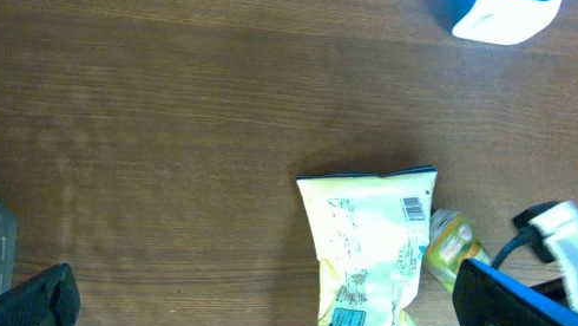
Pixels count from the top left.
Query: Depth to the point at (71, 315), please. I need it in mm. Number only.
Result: 93
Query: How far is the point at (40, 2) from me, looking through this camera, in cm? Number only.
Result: 37.3
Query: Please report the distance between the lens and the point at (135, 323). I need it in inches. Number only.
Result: 14.7
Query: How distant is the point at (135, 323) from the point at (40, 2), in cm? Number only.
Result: 33.9
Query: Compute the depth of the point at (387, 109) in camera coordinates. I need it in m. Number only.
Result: 0.429
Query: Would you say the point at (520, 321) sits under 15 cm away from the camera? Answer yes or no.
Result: Yes.
